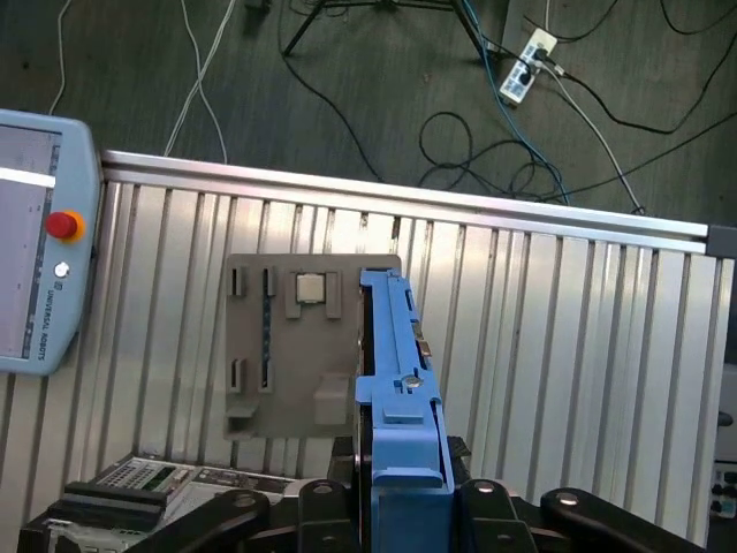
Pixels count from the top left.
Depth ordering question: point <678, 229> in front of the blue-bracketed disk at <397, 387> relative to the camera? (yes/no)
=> No.
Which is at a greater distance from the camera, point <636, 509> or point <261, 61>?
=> Point <261, 61>.
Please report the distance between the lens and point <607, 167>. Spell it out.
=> One hundred forty-two centimetres.
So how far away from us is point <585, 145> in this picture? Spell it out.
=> One hundred forty-two centimetres.
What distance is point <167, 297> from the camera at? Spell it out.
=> Fifty-five centimetres.
